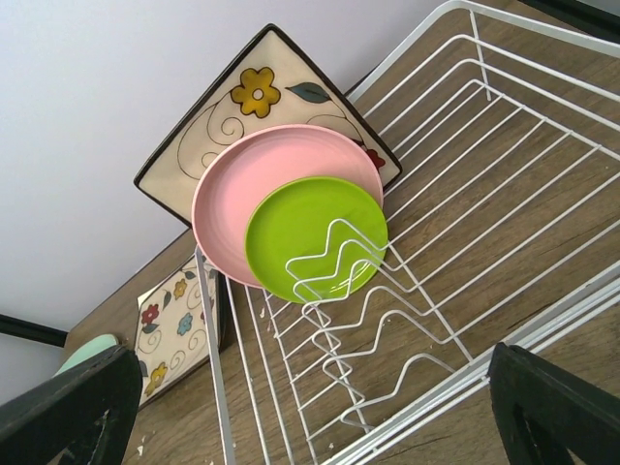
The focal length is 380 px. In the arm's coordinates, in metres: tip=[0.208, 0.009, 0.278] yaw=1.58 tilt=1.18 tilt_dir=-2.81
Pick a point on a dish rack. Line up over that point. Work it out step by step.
Dish rack: at (480, 266)
Going straight down, the gripper lands at: (543, 460)
Offset right in the picture ≈ -0.002 m
Offset up in the picture ≈ 0.157 m
Picture right, in the arm's axes = (cos(yaw), sin(yaw)) = (cos(1.58), sin(1.58)) = (-0.009, 1.000)
Picture up, in the arm's axes = (-sin(yaw), cos(yaw)) = (-1.000, -0.009)
Move = offset right × picture right + offset up × picture up = -0.002 × (-0.009, 1.000) + 0.157 × (-1.000, -0.009) = (-0.157, -0.003) m
New position = tip + move = (0.208, 0.009) + (-0.157, -0.003) = (0.051, 0.006) m
Length of the move = √((-0.157)² + (-0.003)²) = 0.157 m
Already lined up (within 0.02 m)? 0.157 ≥ 0.02, so no
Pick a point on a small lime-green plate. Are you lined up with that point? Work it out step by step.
Small lime-green plate: at (289, 223)
Going straight down, the gripper lands at: (543, 460)
Offset right in the picture ≈ -0.149 m
Offset up in the picture ≈ 0.210 m
Picture right, in the arm's axes = (cos(yaw), sin(yaw)) = (cos(1.58), sin(1.58)) = (-0.009, 1.000)
Picture up, in the arm's axes = (-sin(yaw), cos(yaw)) = (-1.000, -0.009)
Move = offset right × picture right + offset up × picture up = -0.149 × (-0.009, 1.000) + 0.210 × (-1.000, -0.009) = (-0.209, -0.151) m
New position = tip + move = (0.208, 0.009) + (-0.209, -0.151) = (-0.001, -0.142) m
Length of the move = √((-0.209)² + (-0.151)²) = 0.258 m
Lined up (within 0.02 m)? 0.258 ≥ 0.02, so no
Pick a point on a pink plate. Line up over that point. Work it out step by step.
Pink plate: at (276, 155)
Going straight down, the gripper lands at: (543, 460)
Offset right in the picture ≈ -0.126 m
Offset up in the picture ≈ 0.254 m
Picture right, in the arm's axes = (cos(yaw), sin(yaw)) = (cos(1.58), sin(1.58)) = (-0.009, 1.000)
Picture up, in the arm's axes = (-sin(yaw), cos(yaw)) = (-1.000, -0.009)
Move = offset right × picture right + offset up × picture up = -0.126 × (-0.009, 1.000) + 0.254 × (-1.000, -0.009) = (-0.253, -0.128) m
New position = tip + move = (0.208, 0.009) + (-0.253, -0.128) = (-0.045, -0.119) m
Length of the move = √((-0.253)² + (-0.128)²) = 0.284 m
Already lined up (within 0.02 m)? 0.284 ≥ 0.02, so no
